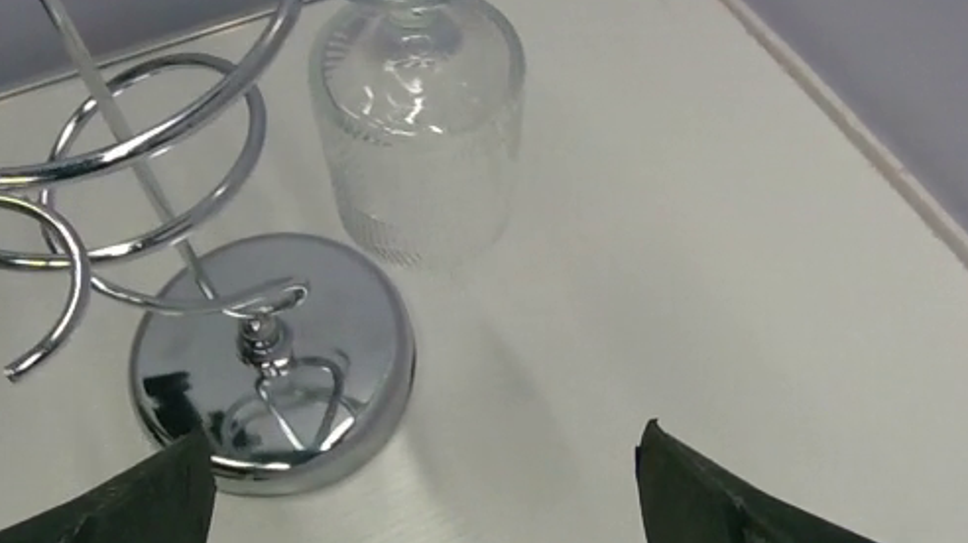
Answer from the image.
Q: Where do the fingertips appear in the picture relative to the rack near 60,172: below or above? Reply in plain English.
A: The fingertips appear below the rack near 60,172 in the picture.
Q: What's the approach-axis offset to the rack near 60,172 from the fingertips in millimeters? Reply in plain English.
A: The forward offset of the rack near 60,172 from the gripper's fingertips along the gripper's axis is 59 millimeters.
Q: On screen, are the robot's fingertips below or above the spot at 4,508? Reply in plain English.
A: The robot's fingertips appear above the spot at 4,508 in the photo.
